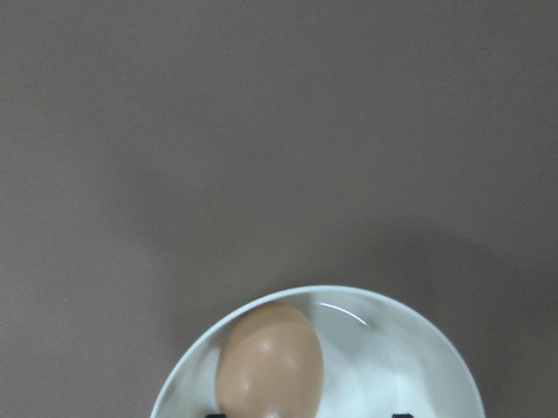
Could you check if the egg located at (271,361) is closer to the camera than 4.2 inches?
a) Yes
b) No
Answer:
b) No
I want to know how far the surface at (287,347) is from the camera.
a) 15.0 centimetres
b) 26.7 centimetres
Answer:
a) 15.0 centimetres
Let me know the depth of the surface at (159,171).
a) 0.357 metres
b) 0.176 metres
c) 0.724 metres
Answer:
b) 0.176 metres
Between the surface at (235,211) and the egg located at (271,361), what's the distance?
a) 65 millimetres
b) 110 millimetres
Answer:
a) 65 millimetres
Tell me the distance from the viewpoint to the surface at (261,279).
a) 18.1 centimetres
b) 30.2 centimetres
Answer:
a) 18.1 centimetres
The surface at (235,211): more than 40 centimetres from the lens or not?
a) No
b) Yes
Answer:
a) No
